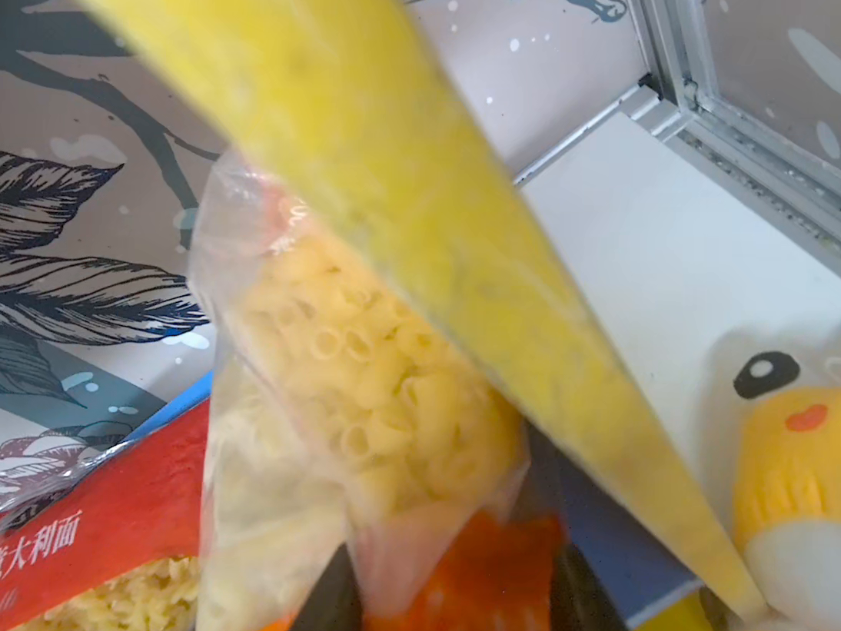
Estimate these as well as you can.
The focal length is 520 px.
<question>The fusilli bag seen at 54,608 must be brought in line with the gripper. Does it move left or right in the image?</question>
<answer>Right.</answer>
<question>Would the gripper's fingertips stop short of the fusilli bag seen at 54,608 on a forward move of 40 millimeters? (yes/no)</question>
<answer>Yes.</answer>
